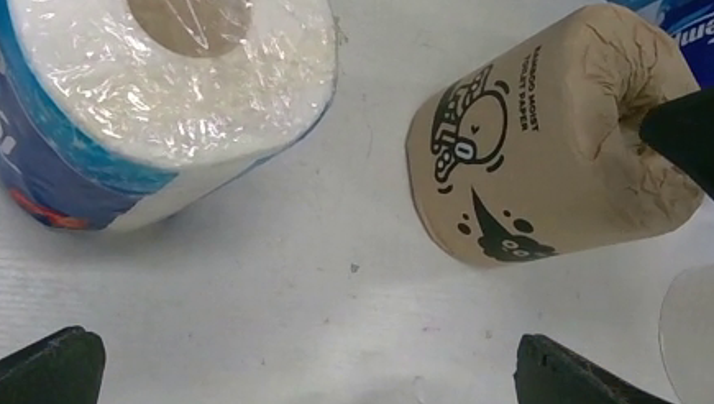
1. Estimate the camera's range to pixel (63, 163). In cm, please. Answer in JSON.
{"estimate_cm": 21.5}
2. For pixel (578, 207) and pixel (376, 186), which is farther from the camera? Answer in JSON.
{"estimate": "pixel (376, 186)"}
3. Quick one: depth of pixel (499, 376)? In cm, please. Answer in JSON.
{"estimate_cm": 39.7}
4. In this picture, how far from the camera is pixel (43, 45)? In cm, please. Answer in JSON.
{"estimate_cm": 19.0}
